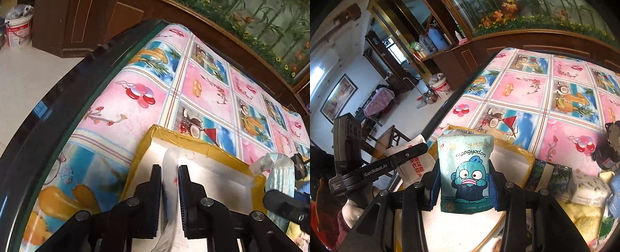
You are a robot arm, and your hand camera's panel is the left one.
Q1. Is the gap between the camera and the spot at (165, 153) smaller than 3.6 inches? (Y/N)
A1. N.

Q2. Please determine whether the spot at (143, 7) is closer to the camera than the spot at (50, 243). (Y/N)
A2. N.

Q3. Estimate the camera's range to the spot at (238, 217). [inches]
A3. 2.5 inches.

